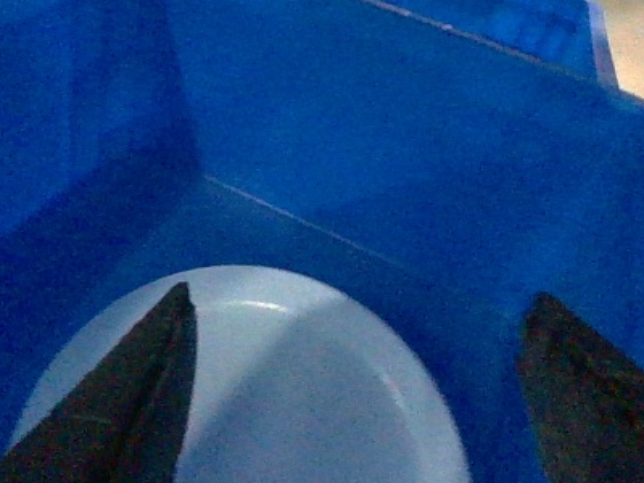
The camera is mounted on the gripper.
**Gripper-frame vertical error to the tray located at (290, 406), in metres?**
0.198 m down

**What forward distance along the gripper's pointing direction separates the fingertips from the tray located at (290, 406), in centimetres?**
roughly 14.1 cm

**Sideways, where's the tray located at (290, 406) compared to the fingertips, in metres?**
0.015 m to the left

